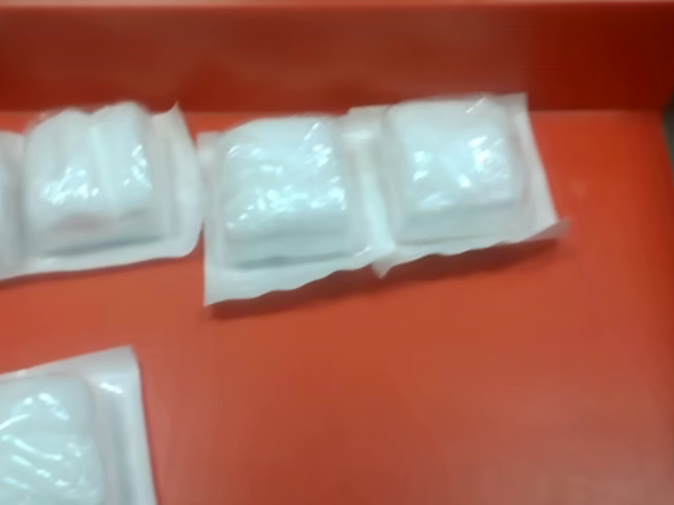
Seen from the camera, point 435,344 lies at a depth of 12.6 inches.
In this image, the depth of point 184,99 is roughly 14.4 inches.
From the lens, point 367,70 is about 13.8 inches away.
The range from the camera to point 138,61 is 13.7 inches.
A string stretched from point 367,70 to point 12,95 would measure 5.7 inches.
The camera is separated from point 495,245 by 13.4 inches.
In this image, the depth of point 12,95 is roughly 14.4 inches.
